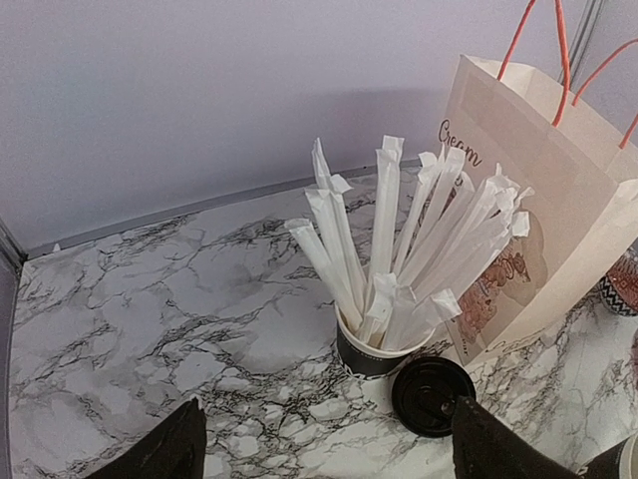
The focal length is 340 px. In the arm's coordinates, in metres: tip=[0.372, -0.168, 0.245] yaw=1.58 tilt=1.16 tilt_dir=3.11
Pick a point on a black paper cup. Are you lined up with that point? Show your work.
Black paper cup: at (364, 361)
Going straight down, the gripper lands at: (305, 469)
Offset right in the picture: about 0.047 m
Offset up in the picture: about 0.089 m
Picture right, in the arm's axes = (cos(yaw), sin(yaw)) = (cos(1.58), sin(1.58)) = (-0.009, 1.000)
Picture up, in the arm's axes = (-sin(yaw), cos(yaw)) = (-1.000, -0.009)
Move = offset right * picture right + offset up * picture up = 0.047 * (-0.009, 1.000) + 0.089 * (-1.000, -0.009) = (-0.089, 0.046) m
New position = tip + move = (0.372, -0.168) + (-0.089, 0.046) = (0.283, -0.122) m
Length of the move = sqrt((-0.089)^2 + 0.046^2) = 0.100 m
Lined up (within 0.02 m)? 0.100 >= 0.02, so no
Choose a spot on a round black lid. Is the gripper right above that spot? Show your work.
Round black lid: at (429, 386)
Going straight down, the gripper lands at: (305, 469)
Offset right in the picture: about 0.128 m
Offset up in the picture: about 0.082 m
Picture right, in the arm's axes = (cos(yaw), sin(yaw)) = (cos(1.58), sin(1.58)) = (-0.009, 1.000)
Picture up, in the arm's axes = (-sin(yaw), cos(yaw)) = (-1.000, -0.009)
Move = offset right * picture right + offset up * picture up = 0.128 * (-0.009, 1.000) + 0.082 * (-1.000, -0.009) = (-0.083, 0.127) m
New position = tip + move = (0.372, -0.168) + (-0.083, 0.127) = (0.289, -0.041) m
Length of the move = sqrt((-0.083)^2 + 0.127^2) = 0.152 m
Lined up (within 0.02 m)? 0.152 >= 0.02, so no
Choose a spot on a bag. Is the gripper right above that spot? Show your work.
Bag: at (563, 154)
Going straight down, the gripper lands at: (305, 469)
Offset right in the picture: about 0.166 m
Offset up in the picture: about 0.152 m
Picture right, in the arm's axes = (cos(yaw), sin(yaw)) = (cos(1.58), sin(1.58)) = (-0.009, 1.000)
Picture up, in the arm's axes = (-sin(yaw), cos(yaw)) = (-1.000, -0.009)
Move = offset right * picture right + offset up * picture up = 0.166 * (-0.009, 1.000) + 0.152 * (-1.000, -0.009) = (-0.153, 0.165) m
New position = tip + move = (0.372, -0.168) + (-0.153, 0.165) = (0.219, -0.003) m
Length of the move = sqrt((-0.153)^2 + 0.165^2) = 0.225 m
Lined up (within 0.02 m)? 0.225 >= 0.02, so no
